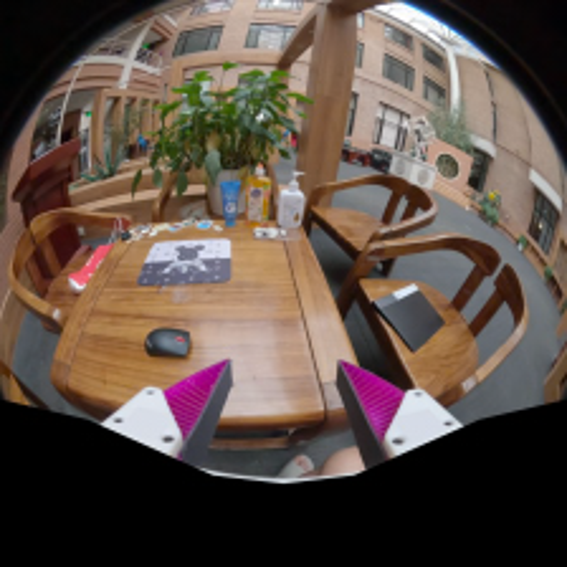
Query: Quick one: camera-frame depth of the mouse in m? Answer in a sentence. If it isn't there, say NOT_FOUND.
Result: By my estimate, the mouse is 0.345 m from the camera.
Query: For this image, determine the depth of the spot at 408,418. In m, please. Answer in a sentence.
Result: In camera coordinates, the spot at 408,418 has a depth of 0.074 m.
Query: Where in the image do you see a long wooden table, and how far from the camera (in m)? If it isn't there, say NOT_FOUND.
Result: 216,317, 0.435 m
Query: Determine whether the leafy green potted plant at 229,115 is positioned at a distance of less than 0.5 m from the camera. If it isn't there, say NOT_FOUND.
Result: No
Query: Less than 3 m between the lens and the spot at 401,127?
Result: No
